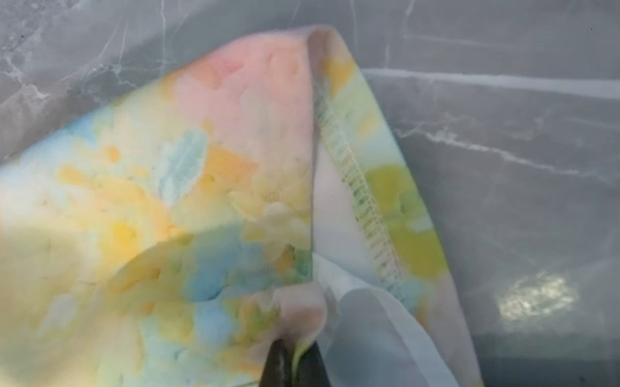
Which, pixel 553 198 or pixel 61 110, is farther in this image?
pixel 61 110

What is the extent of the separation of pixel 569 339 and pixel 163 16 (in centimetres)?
15.9

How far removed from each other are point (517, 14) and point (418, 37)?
0.086ft

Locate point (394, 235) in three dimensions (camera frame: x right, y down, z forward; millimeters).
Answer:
(23, 11, 99)

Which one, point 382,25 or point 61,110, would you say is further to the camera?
point 61,110

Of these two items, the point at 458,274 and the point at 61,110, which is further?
the point at 61,110

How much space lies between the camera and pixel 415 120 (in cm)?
10.2

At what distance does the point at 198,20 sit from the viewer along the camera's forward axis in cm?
11.8

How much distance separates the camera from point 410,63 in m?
0.10

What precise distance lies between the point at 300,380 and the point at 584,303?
0.249ft

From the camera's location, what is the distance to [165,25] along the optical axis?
0.12 metres

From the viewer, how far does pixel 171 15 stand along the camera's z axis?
0.12m

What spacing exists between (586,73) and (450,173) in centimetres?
4.1

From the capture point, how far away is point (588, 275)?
9.5cm

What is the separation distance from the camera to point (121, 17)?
4.98 inches

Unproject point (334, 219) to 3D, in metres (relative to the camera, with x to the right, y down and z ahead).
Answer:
(0.007, 0.007, 0.103)

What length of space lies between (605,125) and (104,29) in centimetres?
16.9

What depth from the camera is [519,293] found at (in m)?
0.10

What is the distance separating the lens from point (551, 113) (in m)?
0.09

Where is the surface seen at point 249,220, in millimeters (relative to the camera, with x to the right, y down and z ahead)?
(-19, 7, 107)

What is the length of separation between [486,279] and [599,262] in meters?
0.03
